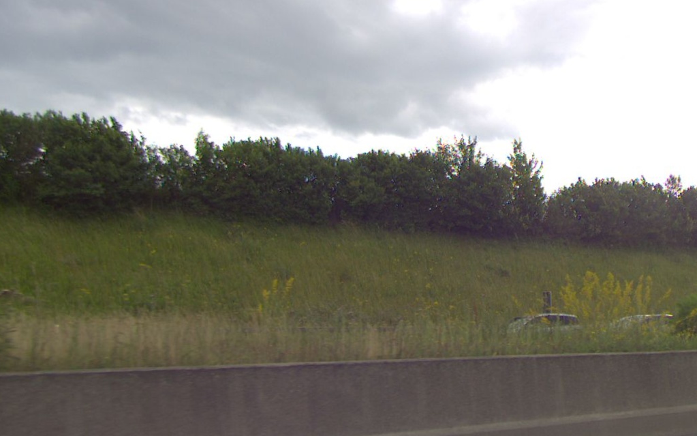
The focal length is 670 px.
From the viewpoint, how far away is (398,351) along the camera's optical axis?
20.6 feet

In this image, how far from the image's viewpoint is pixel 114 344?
6.13m

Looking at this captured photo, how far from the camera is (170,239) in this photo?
3753 cm

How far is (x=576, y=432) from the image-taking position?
251 inches

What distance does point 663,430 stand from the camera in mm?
6871

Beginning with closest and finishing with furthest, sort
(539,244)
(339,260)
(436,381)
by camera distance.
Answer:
1. (436,381)
2. (339,260)
3. (539,244)

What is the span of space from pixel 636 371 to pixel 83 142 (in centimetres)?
3664

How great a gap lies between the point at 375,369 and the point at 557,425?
2078 millimetres

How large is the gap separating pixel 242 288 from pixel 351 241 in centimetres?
927

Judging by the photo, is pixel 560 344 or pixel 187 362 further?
pixel 560 344

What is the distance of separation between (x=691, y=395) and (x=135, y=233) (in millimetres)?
33634

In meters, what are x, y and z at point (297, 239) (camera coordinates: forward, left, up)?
(39.60, 2.86, -1.23)

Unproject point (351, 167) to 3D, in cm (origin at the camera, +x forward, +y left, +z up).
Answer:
(4543, -27, 316)

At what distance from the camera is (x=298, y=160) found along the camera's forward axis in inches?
1727

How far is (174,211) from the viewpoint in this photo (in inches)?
1604

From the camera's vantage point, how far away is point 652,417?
6857 millimetres

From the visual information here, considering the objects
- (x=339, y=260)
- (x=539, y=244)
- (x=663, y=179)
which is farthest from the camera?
(x=663, y=179)

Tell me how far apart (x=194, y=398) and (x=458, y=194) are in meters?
43.4

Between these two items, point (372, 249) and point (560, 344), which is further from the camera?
point (372, 249)

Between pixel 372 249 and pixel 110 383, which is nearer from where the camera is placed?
pixel 110 383

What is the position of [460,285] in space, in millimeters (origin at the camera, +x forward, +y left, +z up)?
(39844, -6774, -3868)

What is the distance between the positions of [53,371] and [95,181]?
34.3 meters

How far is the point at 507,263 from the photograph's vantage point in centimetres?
4460
